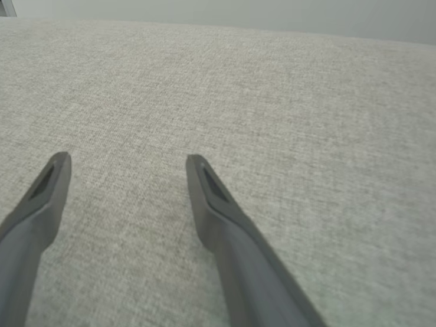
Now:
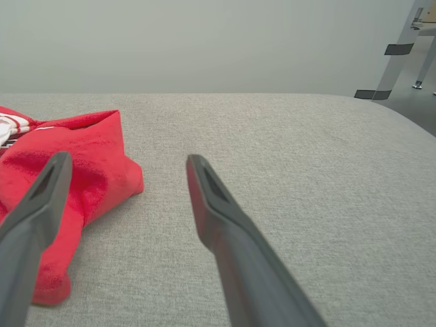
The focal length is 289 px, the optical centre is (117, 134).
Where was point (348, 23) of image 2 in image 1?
out of view
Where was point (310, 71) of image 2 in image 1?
out of view
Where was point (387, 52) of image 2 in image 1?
out of view
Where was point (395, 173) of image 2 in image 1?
out of view
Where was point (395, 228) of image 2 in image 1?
out of view
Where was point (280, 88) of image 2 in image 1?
out of view
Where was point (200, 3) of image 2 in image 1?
out of view
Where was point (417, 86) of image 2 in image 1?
out of view
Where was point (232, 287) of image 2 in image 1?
on the gripper
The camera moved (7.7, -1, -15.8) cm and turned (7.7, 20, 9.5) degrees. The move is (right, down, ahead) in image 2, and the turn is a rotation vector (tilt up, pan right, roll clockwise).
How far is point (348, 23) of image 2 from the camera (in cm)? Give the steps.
Same point in image 1: out of view, so can't triangulate
Depth ≈ 50.1 cm
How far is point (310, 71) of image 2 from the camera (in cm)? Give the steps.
Same point in image 1: out of view, so can't triangulate
Depth ≈ 56.0 cm
